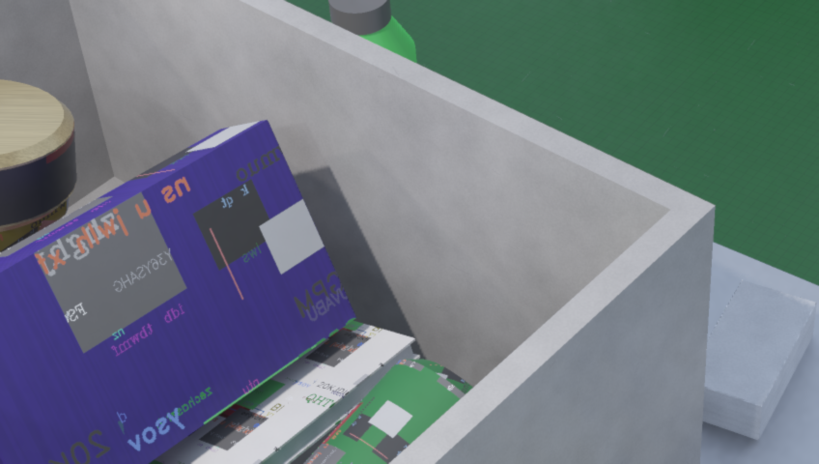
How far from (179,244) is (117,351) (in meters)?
0.051

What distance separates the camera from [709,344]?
74.4 centimetres

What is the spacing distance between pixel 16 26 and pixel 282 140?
0.152 m

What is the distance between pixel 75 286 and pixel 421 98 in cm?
15.3

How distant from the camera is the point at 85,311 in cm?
63.8

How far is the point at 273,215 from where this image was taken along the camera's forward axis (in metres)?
0.696

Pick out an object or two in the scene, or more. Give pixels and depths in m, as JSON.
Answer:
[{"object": "block", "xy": [754, 357], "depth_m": 0.736}]

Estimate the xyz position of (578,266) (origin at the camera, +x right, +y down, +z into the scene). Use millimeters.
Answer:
(66, 13, 650)

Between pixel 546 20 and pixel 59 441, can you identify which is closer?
pixel 59 441

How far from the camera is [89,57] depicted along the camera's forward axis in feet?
2.755

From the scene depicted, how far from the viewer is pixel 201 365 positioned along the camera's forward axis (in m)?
0.669

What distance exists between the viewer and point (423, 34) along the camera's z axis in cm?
225.5

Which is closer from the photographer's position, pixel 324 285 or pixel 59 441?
pixel 59 441

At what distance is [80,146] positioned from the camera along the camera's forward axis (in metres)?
0.868

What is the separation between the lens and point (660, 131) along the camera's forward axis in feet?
6.767

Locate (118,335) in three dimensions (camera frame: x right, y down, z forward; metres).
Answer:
(-0.113, 0.040, 0.646)

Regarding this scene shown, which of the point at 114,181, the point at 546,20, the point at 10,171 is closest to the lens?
the point at 10,171

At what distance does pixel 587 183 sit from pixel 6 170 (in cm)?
23.3
